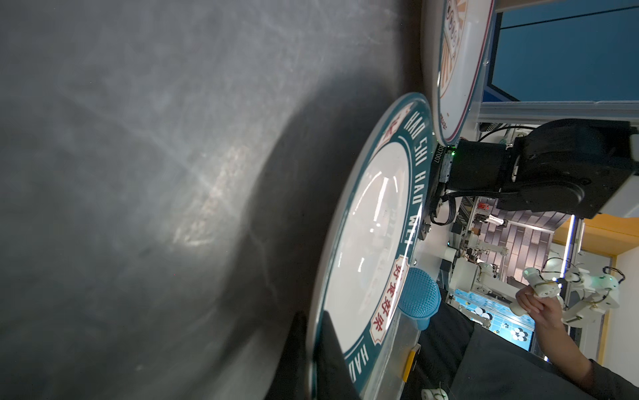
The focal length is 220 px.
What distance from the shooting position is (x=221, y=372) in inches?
3.23

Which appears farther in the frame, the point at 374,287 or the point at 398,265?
the point at 398,265

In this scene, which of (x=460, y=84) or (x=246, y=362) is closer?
(x=246, y=362)

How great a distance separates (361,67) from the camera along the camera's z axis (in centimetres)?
10.2

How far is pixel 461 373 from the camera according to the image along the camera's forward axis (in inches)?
29.13

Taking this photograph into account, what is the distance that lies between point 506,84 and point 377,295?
23.26 inches

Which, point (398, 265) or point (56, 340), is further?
point (398, 265)

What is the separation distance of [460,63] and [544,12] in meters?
0.326

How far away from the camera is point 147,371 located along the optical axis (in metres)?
0.061

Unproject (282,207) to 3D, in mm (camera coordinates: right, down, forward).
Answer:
(-11, 4, 85)

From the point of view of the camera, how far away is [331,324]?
0.266ft

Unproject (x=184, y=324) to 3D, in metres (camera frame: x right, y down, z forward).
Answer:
(-0.037, 0.036, 0.066)

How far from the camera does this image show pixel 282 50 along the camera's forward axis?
0.069 m

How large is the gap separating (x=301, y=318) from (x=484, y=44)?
0.319 meters

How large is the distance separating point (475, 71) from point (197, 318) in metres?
0.329

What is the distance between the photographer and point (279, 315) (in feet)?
0.331

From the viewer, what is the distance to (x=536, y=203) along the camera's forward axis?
0.232 metres
